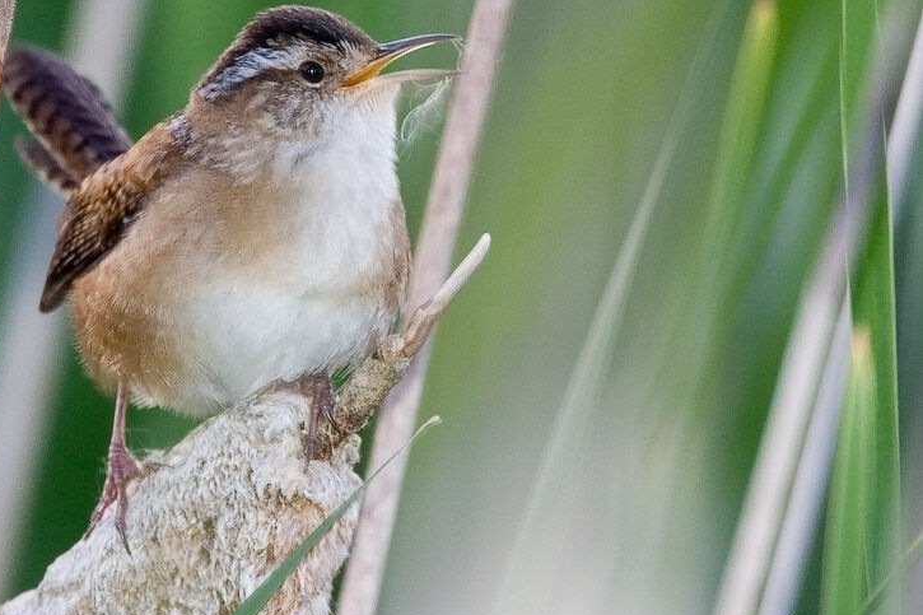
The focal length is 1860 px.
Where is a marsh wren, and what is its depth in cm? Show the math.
Position in the image: (229, 220)
Opposite edges: (92, 522), (359, 29)
Size in pixels = √((359 − 92)² + (522 − 29)²) = 561 px
Real size ≈ 8.2 cm
Distance = focal length × real size / size in pixels = 1860 × 8.2 / 561 = 27.2 cm
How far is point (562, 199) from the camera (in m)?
0.245
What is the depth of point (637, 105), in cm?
24.3
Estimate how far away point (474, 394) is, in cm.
25.5
